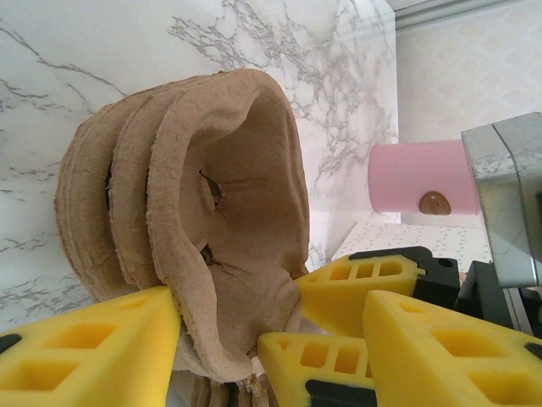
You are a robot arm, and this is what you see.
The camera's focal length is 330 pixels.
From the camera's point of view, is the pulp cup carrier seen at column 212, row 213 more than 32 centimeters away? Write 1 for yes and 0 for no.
0
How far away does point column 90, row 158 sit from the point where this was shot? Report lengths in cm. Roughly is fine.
9 centimeters
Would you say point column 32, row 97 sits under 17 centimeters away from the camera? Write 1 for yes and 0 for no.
1
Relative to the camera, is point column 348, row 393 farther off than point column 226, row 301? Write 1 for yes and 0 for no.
0
